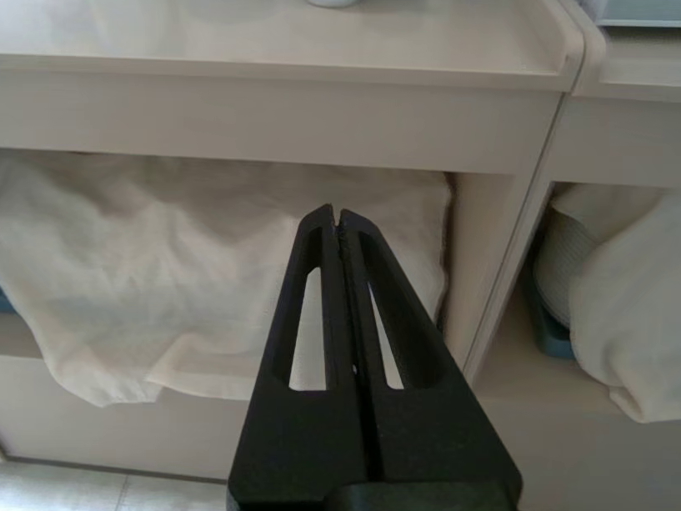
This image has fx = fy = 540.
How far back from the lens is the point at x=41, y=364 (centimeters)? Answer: 80.5 centimeters.
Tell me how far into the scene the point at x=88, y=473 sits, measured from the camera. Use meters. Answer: 1.065 meters.
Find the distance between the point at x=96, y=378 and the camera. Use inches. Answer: 31.5 inches.
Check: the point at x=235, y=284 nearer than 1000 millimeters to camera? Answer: Yes.
